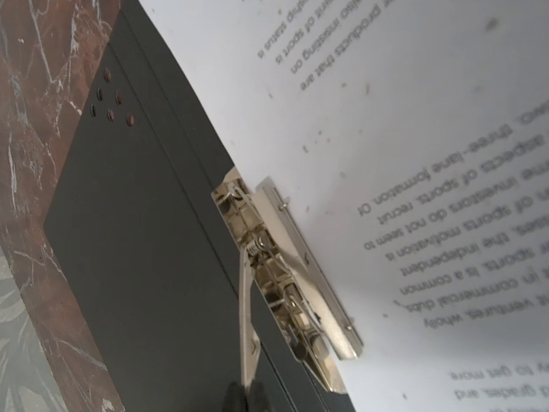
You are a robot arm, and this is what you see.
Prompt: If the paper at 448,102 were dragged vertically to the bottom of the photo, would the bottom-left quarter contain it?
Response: No

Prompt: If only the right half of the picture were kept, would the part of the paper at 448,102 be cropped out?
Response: No

